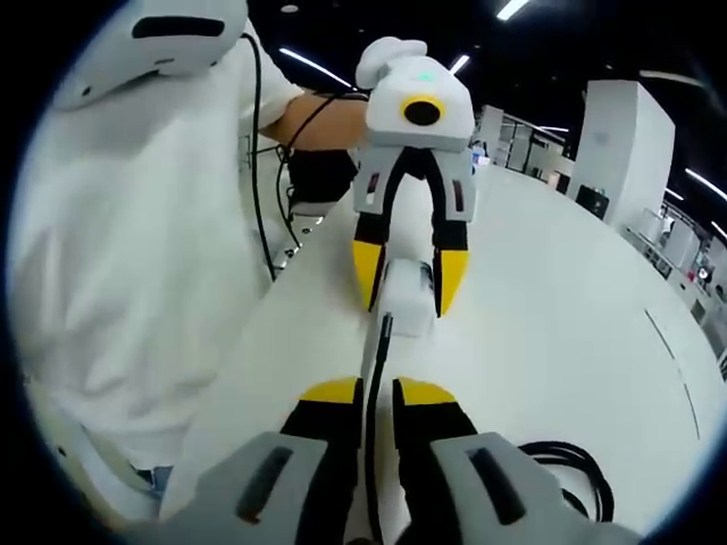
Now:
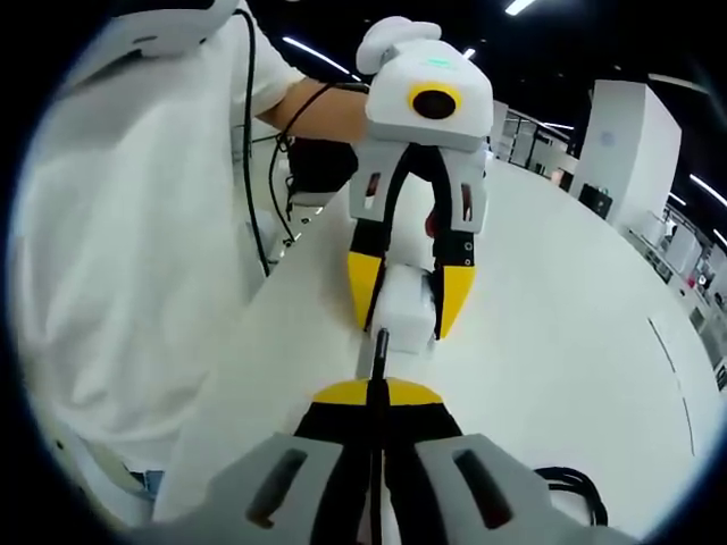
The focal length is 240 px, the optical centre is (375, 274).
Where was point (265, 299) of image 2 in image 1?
[275, 294]
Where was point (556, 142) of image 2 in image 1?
[551, 145]
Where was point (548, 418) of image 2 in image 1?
[548, 397]
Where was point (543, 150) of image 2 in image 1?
[539, 154]
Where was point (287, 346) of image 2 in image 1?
[297, 335]
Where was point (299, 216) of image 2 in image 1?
[300, 226]
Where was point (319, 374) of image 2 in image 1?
[328, 358]
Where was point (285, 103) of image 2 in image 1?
[287, 118]
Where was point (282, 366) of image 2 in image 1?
[292, 352]
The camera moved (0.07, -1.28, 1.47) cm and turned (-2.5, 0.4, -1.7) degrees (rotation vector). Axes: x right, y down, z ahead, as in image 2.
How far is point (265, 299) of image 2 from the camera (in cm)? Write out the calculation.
Match in image 1: (275, 294)
Lens distortion: too large to triangulate
Depth by eye ≈ 16.9 cm
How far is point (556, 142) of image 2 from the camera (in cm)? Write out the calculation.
Match in image 1: (551, 145)
Lens distortion: too large to triangulate
Depth by eye ≈ 362.0 cm
